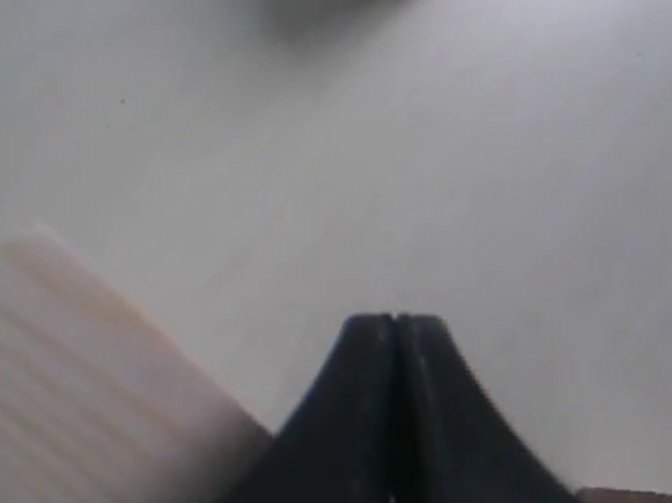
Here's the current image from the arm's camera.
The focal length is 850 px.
Q: Find the distance between point <207, 464> and the camera. Roughly is fine.
A: 11 cm.
Q: Find the distance between point <536, 304> and the camera. Roughly is fine.
A: 25 cm.
Q: Find the distance between point <133, 205> and the camera. Roughly is fine.
A: 20 cm.
Q: Find the distance between point <593, 131> and the camera. Roughly is fine.
A: 27 cm.
Q: Find the distance between point <652, 390> and the camera. Roughly is fine.
A: 27 cm.
Q: Find the distance between point <404, 164> and the camera. Roughly is fine.
A: 24 cm.
Q: If I'm looking through this camera, how far away is point <33, 359>? Roughly is fine.
A: 10 cm.
